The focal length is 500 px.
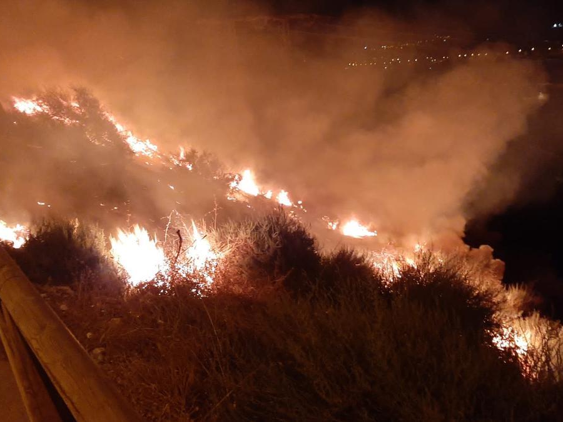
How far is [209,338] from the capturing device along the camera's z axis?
3.25 metres

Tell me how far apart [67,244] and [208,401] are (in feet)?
9.96

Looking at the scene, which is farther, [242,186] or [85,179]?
[242,186]

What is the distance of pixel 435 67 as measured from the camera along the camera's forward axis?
56.8ft

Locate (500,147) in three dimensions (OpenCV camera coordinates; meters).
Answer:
(7.22, -2.08, 16.54)

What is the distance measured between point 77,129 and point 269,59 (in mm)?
8052

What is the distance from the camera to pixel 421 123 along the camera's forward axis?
50.1ft

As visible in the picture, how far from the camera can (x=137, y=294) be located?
4.30m

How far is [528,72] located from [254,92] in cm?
923

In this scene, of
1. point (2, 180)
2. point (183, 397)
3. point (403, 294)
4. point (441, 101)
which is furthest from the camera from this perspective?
point (441, 101)

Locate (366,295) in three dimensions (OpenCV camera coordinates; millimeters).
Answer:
(656, 654, 3888)

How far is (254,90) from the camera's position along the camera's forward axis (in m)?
16.1

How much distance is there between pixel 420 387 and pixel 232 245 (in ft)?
10.9

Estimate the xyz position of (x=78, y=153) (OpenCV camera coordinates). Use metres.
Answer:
(-3.79, -1.07, 9.39)

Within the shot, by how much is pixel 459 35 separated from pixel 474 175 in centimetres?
541

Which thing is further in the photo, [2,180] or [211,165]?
[211,165]

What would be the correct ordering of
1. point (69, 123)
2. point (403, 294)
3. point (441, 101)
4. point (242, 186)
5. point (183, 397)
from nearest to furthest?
point (183, 397) → point (403, 294) → point (69, 123) → point (242, 186) → point (441, 101)

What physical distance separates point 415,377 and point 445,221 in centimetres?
1215

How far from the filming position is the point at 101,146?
10.1m

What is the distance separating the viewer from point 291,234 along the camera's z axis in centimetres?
610

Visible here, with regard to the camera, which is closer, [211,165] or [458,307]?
[458,307]

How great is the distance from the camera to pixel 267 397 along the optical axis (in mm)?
2516

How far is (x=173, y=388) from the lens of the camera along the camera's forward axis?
9.01ft
